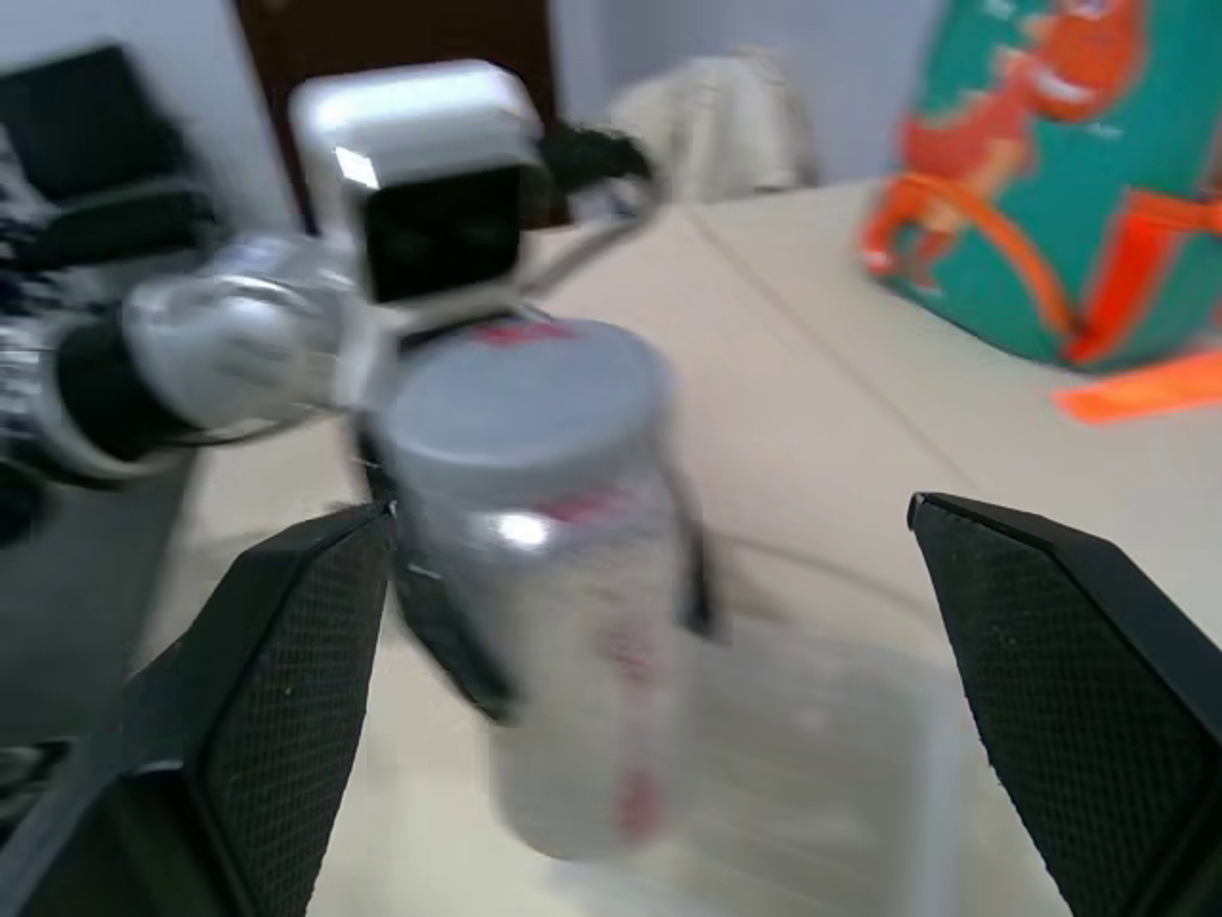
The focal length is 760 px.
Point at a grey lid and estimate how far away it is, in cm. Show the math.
Position in the image: (516, 411)
Opposite edges: (380, 413), (665, 413)
Apparent size = 665 - 380 = 285 px
Actual size ≈ 5.1 cm
Distance = focal length * actual size / apparent size = 760 * 5.1 / 285 = 13.6 cm
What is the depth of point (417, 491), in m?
0.129
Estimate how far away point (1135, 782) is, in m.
0.062
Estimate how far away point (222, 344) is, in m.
0.248
